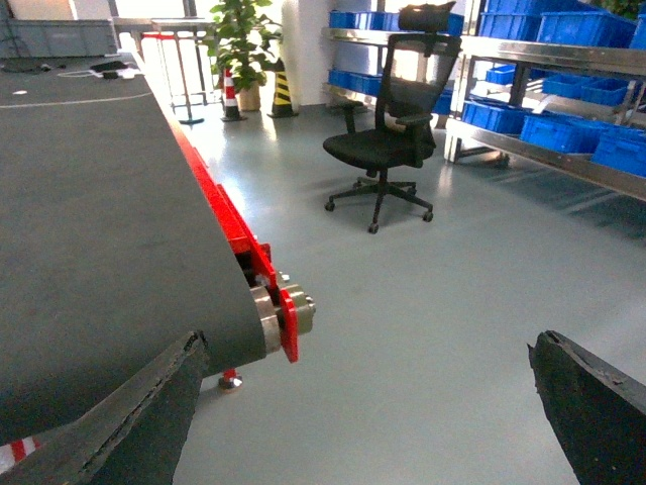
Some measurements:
[request] Which one is deeper in the image, pixel 136,72 or pixel 17,323?
[reply] Pixel 136,72.
[request] What is the depth value of pixel 82,324? Measure in cm.
[reply] 43.1cm.
[request] Give the depth of pixel 28,207 relative to the camera. Measure in cm.
[reply] 68.0cm.
[request] Which object, pixel 558,25 or pixel 115,425, has more distance to the camera?
[reply] Pixel 558,25.
[request] Estimate the distance between the camera and pixel 195,191. Measure in cm.
[reply] 74.6cm.
[request] I want to know how far pixel 17,323 is from pixel 28,207. Measure in cm.
[reply] 34.1cm.
